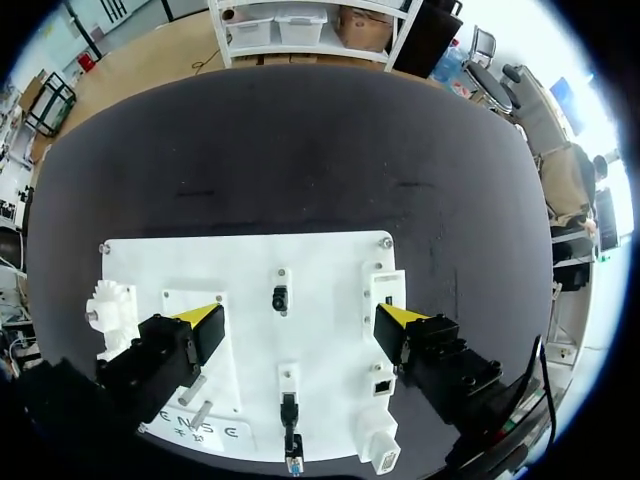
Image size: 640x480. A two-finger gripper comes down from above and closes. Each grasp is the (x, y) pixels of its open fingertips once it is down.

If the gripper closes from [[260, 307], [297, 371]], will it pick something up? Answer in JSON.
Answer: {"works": false, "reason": "slips"}

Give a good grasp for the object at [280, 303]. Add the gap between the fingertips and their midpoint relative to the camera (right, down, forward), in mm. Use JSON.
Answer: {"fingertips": [[260, 292], [302, 296]], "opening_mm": 31, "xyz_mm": [-20, 44, 149]}

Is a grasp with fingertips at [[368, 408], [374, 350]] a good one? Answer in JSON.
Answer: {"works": true}

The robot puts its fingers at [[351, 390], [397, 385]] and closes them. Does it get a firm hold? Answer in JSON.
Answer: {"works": true}

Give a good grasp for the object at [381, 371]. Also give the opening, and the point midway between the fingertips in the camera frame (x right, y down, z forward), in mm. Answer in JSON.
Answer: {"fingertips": [[354, 378], [400, 376]], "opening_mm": 46, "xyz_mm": [61, 127, 146]}

